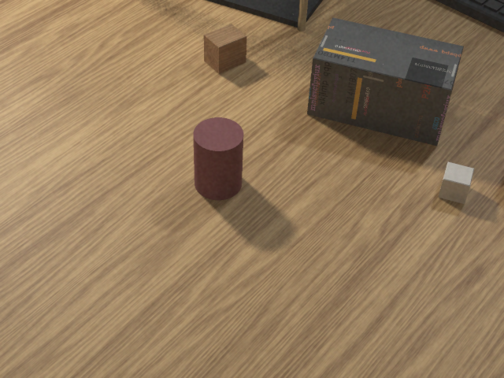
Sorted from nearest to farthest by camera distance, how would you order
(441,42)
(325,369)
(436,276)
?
(325,369) → (436,276) → (441,42)

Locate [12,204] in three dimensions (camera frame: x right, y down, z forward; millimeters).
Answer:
(-207, 13, 725)

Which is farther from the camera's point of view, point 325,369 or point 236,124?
point 236,124

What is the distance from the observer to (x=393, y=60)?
2.533 feet

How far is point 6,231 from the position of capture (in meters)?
0.704

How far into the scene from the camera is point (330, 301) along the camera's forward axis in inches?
26.13

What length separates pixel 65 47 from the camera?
88.3cm

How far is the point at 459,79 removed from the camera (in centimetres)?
86.7

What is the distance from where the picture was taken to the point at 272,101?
0.833 metres

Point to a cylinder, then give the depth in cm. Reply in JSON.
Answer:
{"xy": [218, 158], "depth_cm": 70.0}

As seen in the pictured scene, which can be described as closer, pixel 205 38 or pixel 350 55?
pixel 350 55

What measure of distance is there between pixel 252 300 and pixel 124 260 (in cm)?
11.2

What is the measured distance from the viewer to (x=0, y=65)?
0.858m

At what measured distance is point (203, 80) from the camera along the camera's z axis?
2.795 feet

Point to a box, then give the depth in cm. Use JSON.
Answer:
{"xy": [383, 80], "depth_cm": 76.2}

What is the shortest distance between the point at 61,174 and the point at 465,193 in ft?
1.174

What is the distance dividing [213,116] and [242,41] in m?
0.092

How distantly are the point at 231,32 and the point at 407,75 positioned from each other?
196mm

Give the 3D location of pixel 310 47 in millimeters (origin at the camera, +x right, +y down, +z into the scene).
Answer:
(63, -151, 897)
